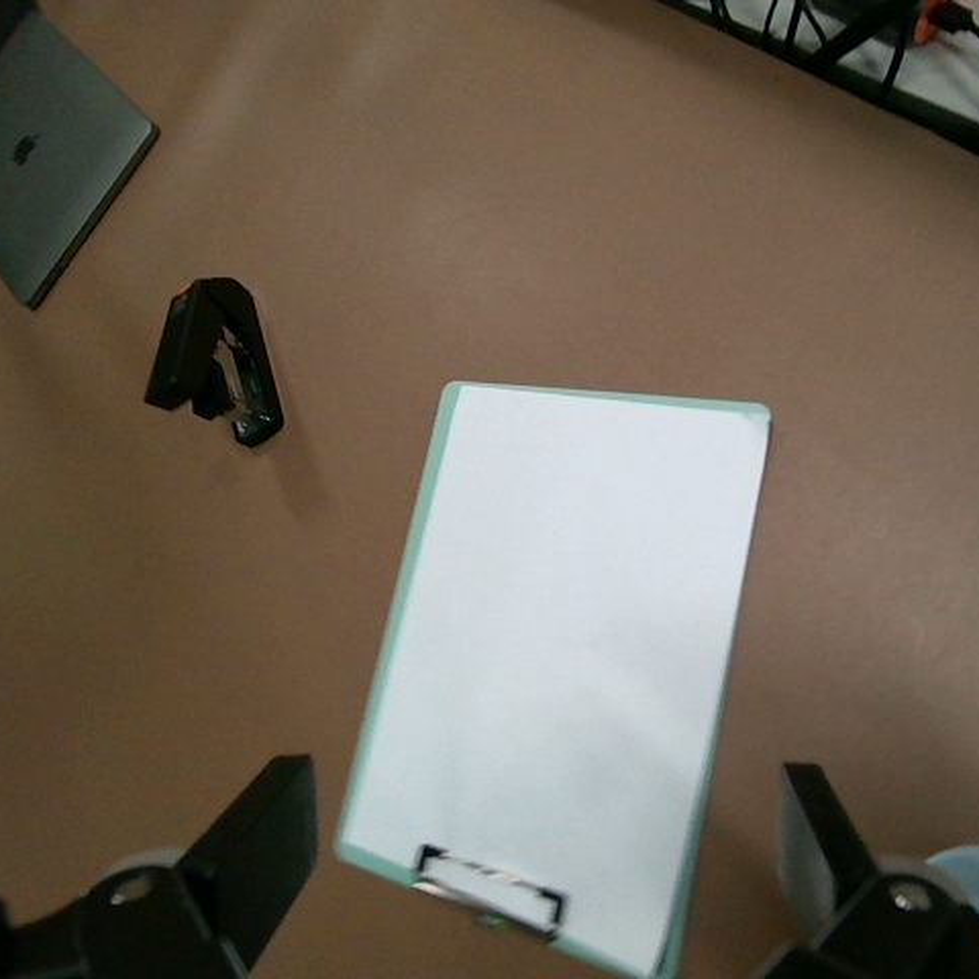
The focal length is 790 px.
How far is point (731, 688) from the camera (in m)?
0.413
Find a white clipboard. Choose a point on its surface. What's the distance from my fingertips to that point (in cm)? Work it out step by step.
Where the fingertips would meet: at (554, 780), depth ≈ 16.4 cm
White clipboard: at (531, 769), depth ≈ 44.4 cm
Forward = object depth - fingertip depth = 44.4 - 16.4 = 28.0 cm
Right of the fingertips ≈ -3.2 cm
Down from the fingertips ≈ 9.6 cm
Straight-line distance = sqrt(forward^2 + right^2 + down^2) = sqrt(28.0^2 + (-3.2)^2 + 9.6^2) = 29.8 cm
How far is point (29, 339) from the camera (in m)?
0.736
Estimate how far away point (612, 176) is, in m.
0.513
